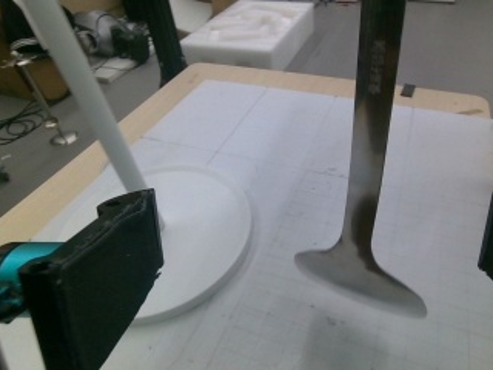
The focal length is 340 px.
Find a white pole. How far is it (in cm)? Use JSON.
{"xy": [59, 26], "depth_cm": 21.8}
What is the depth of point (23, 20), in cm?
161.4
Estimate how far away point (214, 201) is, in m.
0.391
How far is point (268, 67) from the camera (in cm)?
183.4
